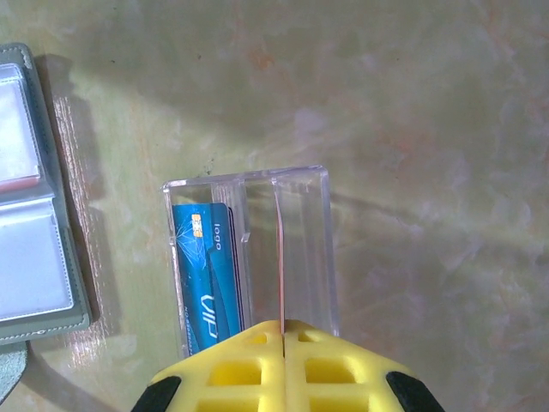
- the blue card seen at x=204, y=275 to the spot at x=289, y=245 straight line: 54 millimeters
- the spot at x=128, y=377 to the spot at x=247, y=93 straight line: 177 millimeters
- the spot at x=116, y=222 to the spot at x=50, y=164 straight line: 47 millimeters
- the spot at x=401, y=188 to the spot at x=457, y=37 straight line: 88 millimeters
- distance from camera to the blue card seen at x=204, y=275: 152 millimeters
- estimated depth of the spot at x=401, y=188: 187 millimeters
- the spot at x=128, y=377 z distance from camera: 193 millimeters
